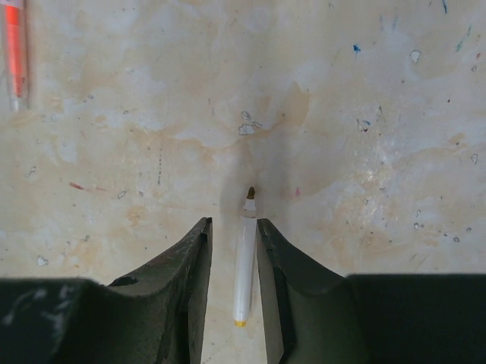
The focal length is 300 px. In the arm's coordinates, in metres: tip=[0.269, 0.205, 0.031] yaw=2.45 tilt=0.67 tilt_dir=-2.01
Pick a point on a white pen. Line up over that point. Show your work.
White pen: pixel (245, 249)
Spot straight below the gripper: (242, 212)
Error right in the picture ≈ 0.001 m
Error up in the picture ≈ -0.024 m
Picture right, in the arm's axes = (cos(yaw), sin(yaw)) = (cos(2.45), sin(2.45)) = (-0.770, 0.638)
Picture up, in the arm's axes = (-sin(yaw), cos(yaw)) = (-0.638, -0.770)
Move = error right · picture right + error up · picture up = 0.001 · (-0.770, 0.638) + (-0.024) · (-0.638, -0.770) = (0.015, 0.019) m
Target = tip + move = (0.269, 0.205) + (0.015, 0.019) = (0.284, 0.224) m
Length of the move = √(0.015² + 0.019²) = 0.024 m
Already lined up (within 0.02 m)? 0.024 ≥ 0.02, so no
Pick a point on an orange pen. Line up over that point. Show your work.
Orange pen: pixel (14, 13)
Spot straight below the gripper: (242, 212)
Error right in the picture ≈ -0.120 m
Error up in the picture ≈ 0.104 m
Picture right, in the arm's axes = (cos(yaw), sin(yaw)) = (cos(2.45), sin(2.45)) = (-0.770, 0.638)
Picture up, in the arm's axes = (-sin(yaw), cos(yaw)) = (-0.638, -0.770)
Move = error right · picture right + error up · picture up = -0.120 · (-0.770, 0.638) + 0.104 · (-0.638, -0.770) = (0.026, -0.157) m
Target = tip + move = (0.269, 0.205) + (0.026, -0.157) = (0.295, 0.048) m
Length of the move = √(0.026² + (-0.157)²) = 0.159 m
Already lined up (within 0.02 m)? 0.159 ≥ 0.02, so no
